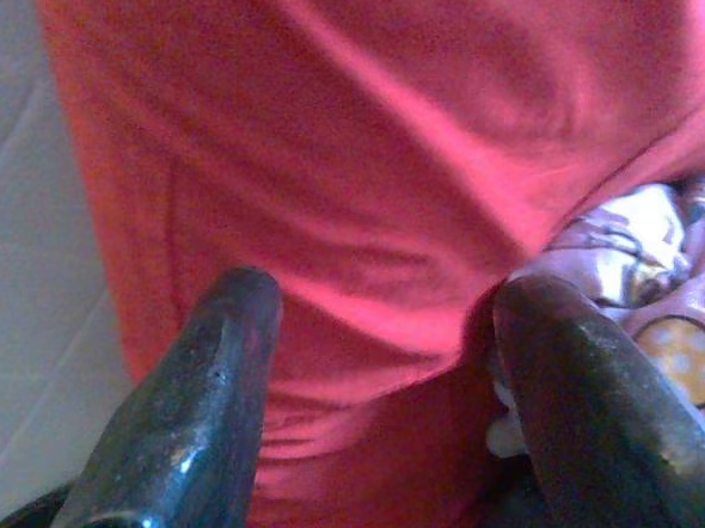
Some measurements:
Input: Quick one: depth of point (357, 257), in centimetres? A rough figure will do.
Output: It's about 21 centimetres away.
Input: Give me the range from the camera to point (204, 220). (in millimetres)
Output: Depth: 176 millimetres.
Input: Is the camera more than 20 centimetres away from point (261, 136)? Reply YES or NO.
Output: NO
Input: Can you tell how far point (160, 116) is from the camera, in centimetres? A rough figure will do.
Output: It's roughly 15 centimetres from the lens.
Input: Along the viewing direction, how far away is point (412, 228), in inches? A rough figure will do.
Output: Maybe 8 inches.
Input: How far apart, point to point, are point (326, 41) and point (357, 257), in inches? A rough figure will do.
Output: Around 4 inches, point to point.
